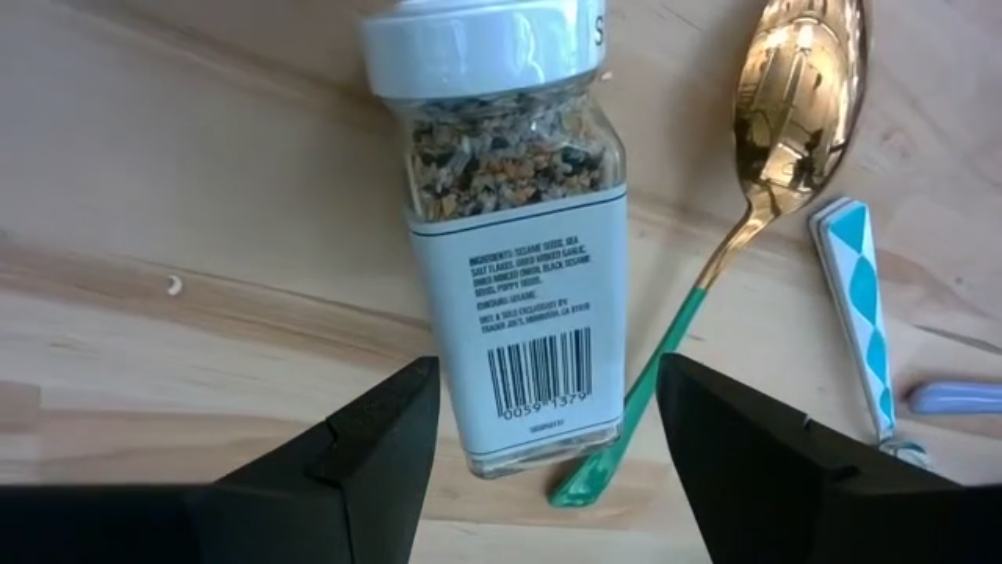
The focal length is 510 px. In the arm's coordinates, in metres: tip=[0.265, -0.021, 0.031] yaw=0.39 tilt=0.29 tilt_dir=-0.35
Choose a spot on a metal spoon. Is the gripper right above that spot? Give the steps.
Metal spoon: at (799, 101)
Going straight down, the gripper lands at: (548, 367)
Offset right in the picture ≈ 0.073 m
Offset up in the picture ≈ 0.048 m
Picture right, in the arm's axes = (cos(yaw), sin(yaw)) = (cos(0.39), sin(0.39)) = (0.925, 0.380)
Picture up, in the arm's axes = (-sin(yaw), cos(yaw)) = (-0.380, 0.925)
Move = offset right · picture right + offset up · picture up = 0.073 · (0.925, 0.380) + 0.048 · (-0.380, 0.925) = (0.049, 0.072) m
Goal = tip + move = (0.265, -0.021) + (0.049, 0.072) = (0.314, 0.051) m
Distance to move = √(0.049² + 0.072²) = 0.087 m
Lined up (within 0.02 m)? 0.087 ≥ 0.02, so no
